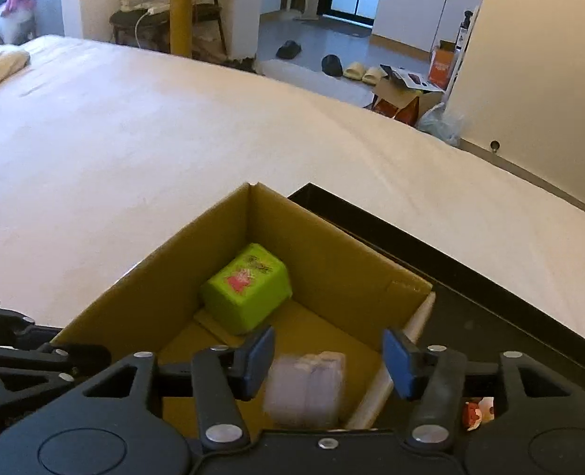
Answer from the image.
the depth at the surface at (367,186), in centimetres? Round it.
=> 42
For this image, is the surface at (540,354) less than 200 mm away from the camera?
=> no
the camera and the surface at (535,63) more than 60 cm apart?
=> yes
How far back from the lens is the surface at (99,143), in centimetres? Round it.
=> 45
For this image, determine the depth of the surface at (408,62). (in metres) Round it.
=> 2.07
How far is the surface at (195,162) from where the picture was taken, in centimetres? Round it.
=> 43
